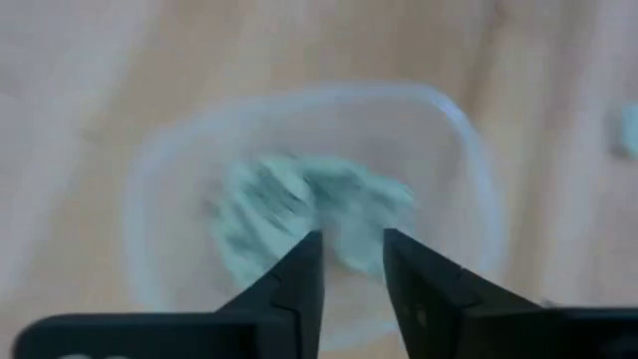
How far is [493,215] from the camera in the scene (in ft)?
0.608

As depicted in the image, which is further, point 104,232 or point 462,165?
point 462,165

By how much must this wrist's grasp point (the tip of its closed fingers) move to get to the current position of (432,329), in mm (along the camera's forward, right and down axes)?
(-39, 14, 13)

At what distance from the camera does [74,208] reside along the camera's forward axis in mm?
164

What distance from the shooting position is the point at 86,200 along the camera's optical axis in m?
0.165

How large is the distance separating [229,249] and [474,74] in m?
0.178

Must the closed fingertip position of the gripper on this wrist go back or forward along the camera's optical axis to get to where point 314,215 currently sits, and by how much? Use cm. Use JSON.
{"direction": "forward", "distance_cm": 6.4}

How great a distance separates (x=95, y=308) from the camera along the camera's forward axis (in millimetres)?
158

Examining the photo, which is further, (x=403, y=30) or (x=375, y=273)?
(x=403, y=30)

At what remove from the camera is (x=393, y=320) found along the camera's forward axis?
17.1 centimetres

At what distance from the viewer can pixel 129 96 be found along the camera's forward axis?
0.576 feet

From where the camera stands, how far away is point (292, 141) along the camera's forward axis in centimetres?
18.0

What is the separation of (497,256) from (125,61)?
23.7cm

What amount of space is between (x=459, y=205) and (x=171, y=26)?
0.195m

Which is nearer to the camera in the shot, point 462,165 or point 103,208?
point 103,208

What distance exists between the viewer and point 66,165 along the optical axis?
0.547 ft

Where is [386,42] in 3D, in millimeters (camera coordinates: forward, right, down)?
(196, 39, -86)

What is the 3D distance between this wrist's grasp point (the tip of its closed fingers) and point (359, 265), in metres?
0.069

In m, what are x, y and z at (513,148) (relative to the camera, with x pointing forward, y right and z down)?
(0.193, 0.116, -0.021)

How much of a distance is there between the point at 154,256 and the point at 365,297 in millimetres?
112

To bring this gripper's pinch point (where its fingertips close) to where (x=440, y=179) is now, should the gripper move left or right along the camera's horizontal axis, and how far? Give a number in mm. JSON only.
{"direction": "right", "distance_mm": 58}

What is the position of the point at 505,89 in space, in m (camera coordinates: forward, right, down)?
(0.199, 0.115, -0.059)

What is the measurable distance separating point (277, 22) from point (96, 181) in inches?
5.28

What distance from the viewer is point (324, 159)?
17.7cm

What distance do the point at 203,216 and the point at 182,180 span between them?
22 millimetres
